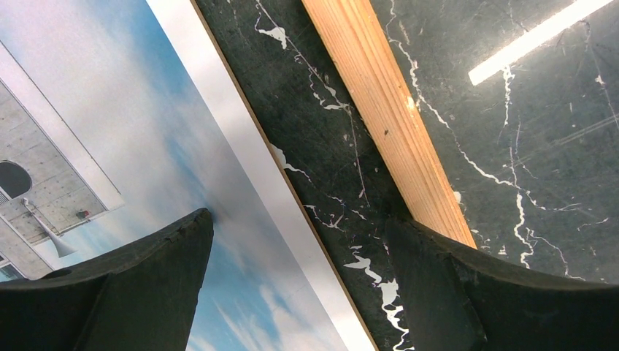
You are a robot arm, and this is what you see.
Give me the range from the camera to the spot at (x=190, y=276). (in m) Around 0.120 m.
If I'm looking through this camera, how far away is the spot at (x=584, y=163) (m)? Somewhere near 0.135 m.
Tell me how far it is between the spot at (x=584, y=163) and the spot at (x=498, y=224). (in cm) Roughly 4.3 cm in a straight line.
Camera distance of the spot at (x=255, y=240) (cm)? About 15.7 cm from the camera.
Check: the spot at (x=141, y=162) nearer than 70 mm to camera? no
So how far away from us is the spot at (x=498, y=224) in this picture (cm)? Estimated at 14.9 cm.
